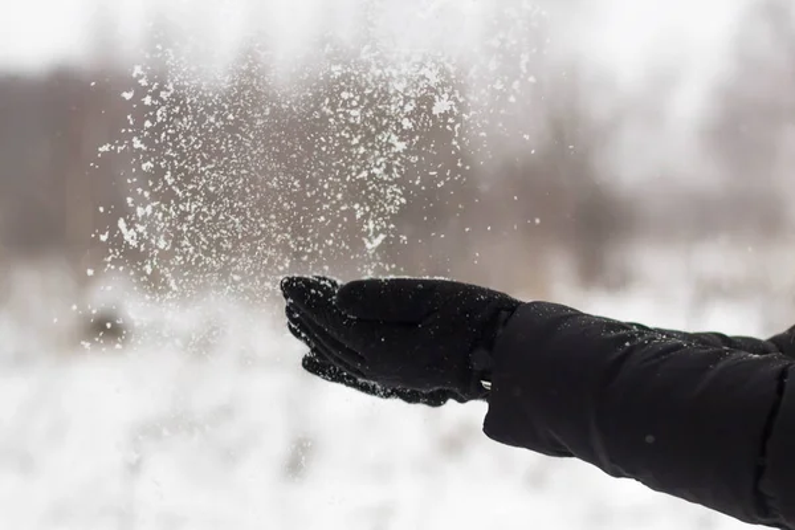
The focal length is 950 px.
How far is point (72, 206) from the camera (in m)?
1.163
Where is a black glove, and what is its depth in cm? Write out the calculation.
Position in the image: (402, 330)
Opposite edges: (288, 314), (492, 343)
Apparent size = √((492 − 288)² + (343 − 314)²) = 206 px
True size ≈ 17.8 cm
Distance from the camera = focal length × true size / apparent size = 950 × 17.8 / 206 = 82.1 cm
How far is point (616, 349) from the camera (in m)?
0.684
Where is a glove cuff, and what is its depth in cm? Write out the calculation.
Position in the image: (486, 353)
Opposite edges: (475, 398), (501, 309)
Apparent size = √((501 − 475)² + (398 − 309)²) = 93 px
True size ≈ 7.7 cm
Distance from the camera = focal length × true size / apparent size = 950 × 7.7 / 93 = 78.7 cm
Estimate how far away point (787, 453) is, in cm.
60.1
